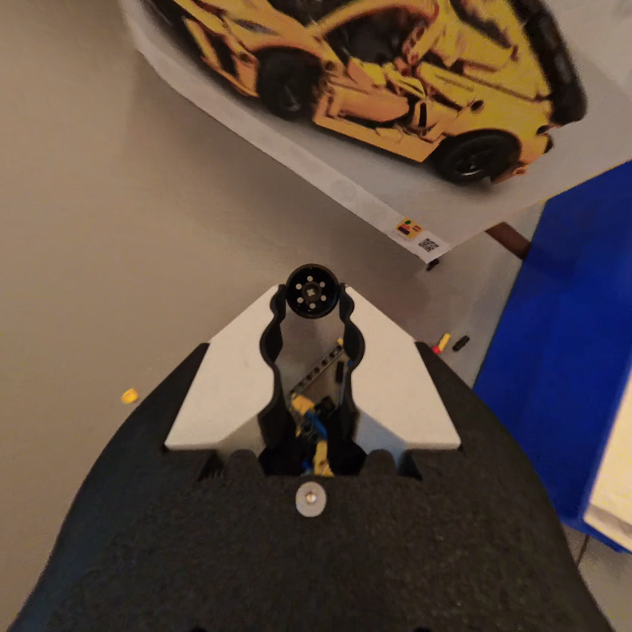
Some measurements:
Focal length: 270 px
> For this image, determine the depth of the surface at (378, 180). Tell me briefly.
Depth: 18.3 centimeters.
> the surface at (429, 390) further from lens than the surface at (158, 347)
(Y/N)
N.
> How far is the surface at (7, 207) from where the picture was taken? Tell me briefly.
It's roughly 16.9 centimeters from the lens.
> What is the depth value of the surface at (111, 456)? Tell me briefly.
Around 6.0 centimeters.
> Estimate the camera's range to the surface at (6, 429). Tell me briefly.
About 16.6 centimeters.
